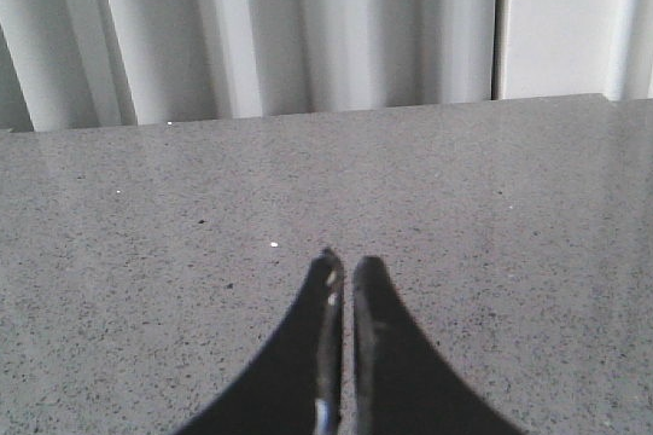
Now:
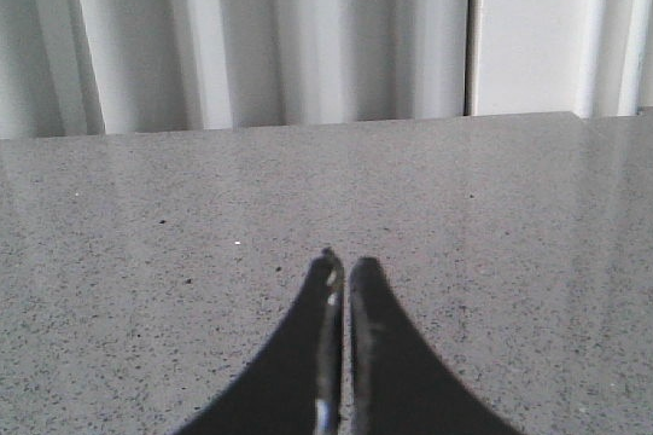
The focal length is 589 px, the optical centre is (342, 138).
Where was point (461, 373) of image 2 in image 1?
[491, 384]
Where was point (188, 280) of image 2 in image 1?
[229, 285]
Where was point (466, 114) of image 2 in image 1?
[494, 97]
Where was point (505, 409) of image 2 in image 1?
[533, 422]
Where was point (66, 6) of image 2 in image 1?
[96, 1]
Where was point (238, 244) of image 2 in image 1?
[274, 246]
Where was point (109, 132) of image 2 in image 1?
[142, 122]
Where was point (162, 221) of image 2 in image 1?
[201, 221]
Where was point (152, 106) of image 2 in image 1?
[183, 96]
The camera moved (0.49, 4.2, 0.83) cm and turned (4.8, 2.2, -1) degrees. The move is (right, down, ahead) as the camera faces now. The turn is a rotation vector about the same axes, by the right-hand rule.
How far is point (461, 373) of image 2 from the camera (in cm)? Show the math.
Match in image 1: (491, 384)
Lens distortion: small
Corrected for the turn = (491, 384) rotated by (-4.8, -2.2, 1) degrees = (468, 444)
Parallax in y = 444 - 373 = 71 px
Pixels from centre = 444 - 138 = 306 px
Depth = (focal length × move down - pixels from centre × move ahead) / parallax = (589 × 4.2 - 306 × 0.83) / 71 = (2473.8 - 253.98) / 71 = 2219.82 / 71 = 31.3 cm
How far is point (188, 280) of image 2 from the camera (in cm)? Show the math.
Match in image 1: (229, 285)
Lens distortion: small
Corrected for the turn = (229, 285) rotated by (-4.8, -2.2, 1) degrees = (199, 338)
Parallax in y = 338 - 280 = 58 px
Pixels from centre = 338 - 138 = 200 px
Depth = (focal length × move down - pixels from centre × move ahead) / parallax = (589 × 4.2 - 200 × 0.83) / 58 = (2473.8 - 166) / 58 = 2307.8 / 58 = 39.8 cm
